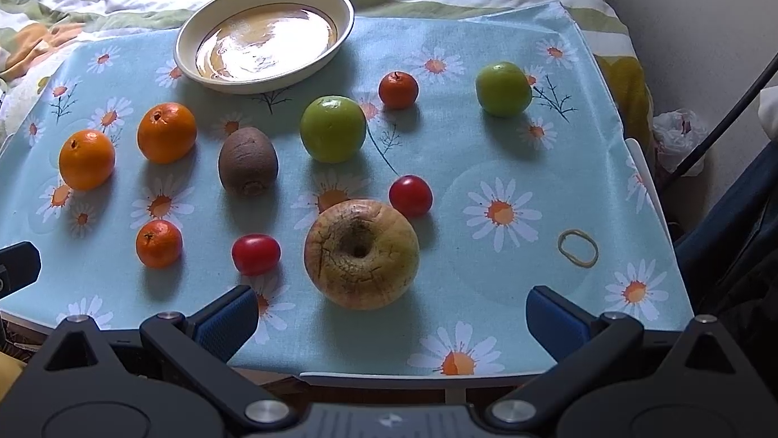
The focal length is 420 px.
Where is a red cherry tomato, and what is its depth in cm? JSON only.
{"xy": [257, 254], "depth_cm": 28.3}
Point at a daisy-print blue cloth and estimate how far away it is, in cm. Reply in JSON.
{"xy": [538, 196], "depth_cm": 34.0}
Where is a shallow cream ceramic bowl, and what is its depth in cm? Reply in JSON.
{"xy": [332, 3], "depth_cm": 45.0}
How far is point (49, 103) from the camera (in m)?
0.40
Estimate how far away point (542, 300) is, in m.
0.12
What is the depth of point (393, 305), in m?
0.29
